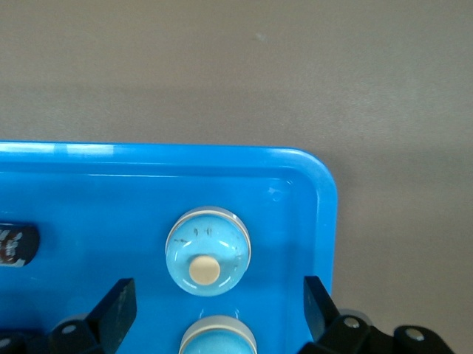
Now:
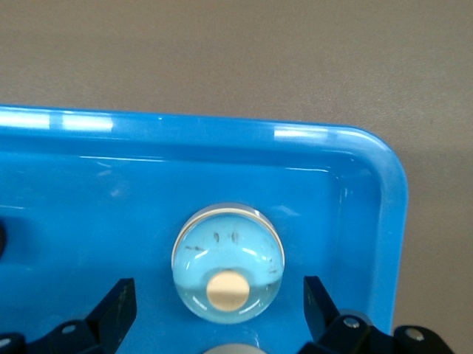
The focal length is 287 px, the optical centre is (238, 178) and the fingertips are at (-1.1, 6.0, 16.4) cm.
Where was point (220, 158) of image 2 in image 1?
[199, 173]
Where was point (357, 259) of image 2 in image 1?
[303, 244]
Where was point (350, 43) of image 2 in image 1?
[297, 81]
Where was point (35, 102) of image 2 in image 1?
[58, 135]
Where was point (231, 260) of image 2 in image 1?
[206, 248]
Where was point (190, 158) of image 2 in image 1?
[176, 173]
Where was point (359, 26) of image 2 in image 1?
[303, 68]
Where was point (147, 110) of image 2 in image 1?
[140, 139]
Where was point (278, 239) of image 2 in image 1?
[245, 232]
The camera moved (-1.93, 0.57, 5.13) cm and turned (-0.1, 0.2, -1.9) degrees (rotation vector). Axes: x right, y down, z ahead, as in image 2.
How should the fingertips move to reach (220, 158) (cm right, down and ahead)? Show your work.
Match in image 1: (199, 173)
Lens distortion: small
With the camera's turn undone = (199, 173) rotated by (0.1, -0.2, 1.9) degrees = (198, 171)
Shift in x = 198 - 220 = -22 px
Pixels from centre = 198 - 238 = -40 px
Depth = (focal length * move right - pixels from centre * move ahead) / shift = (287 * (-1.93) - (-40) * 5.13) / (-22) = (-553.91 - (-205.2)) / (-22) = -348.71 / (-22) = 15.9 cm
Right of the camera = (x - centre x) * depth / focal length = (220 - 238) * 15.9 / 287 = -1.0 cm
Down from the camera = (y - centre y) * depth / focal length = (158 - 178) * 15.9 / 287 = -1.1 cm
From the fingertips = (right, down, depth) - fingertips = (-1.0, -1.1, 15.9) - (-1.1, 6.0, 16.4) = (0.1, -7.1, -0.5) cm
Between the fingers? no
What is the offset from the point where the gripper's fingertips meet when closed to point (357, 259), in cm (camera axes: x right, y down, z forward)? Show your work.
Match in image 1: (303, 244)
Lens distortion: small
With the camera's turn undone = (303, 244) rotated by (0.1, -0.2, 1.9) degrees = (300, 246)
Shift in x = 300 - 357 = -57 px
Pixels from centre = 300 - 238 = 62 px
Depth = (focal length * move right - pixels from centre * move ahead) / shift = (287 * (-1.93) - 62 * 5.13) / (-57) = (-553.91 - 318.06) / (-57) = -871.97 / (-57) = 15.3 cm
Right of the camera = (x - centre x) * depth / focal length = (357 - 238) * 15.3 / 287 = 6.3 cm
Down from the camera = (y - centre y) * depth / focal length = (259 - 178) * 15.3 / 287 = 4.3 cm
From the fingertips = (right, down, depth) - fingertips = (6.3, 4.3, 15.3) - (-1.1, 6.0, 16.4) = (7.4, -1.7, -1.1) cm
Between the fingers? no
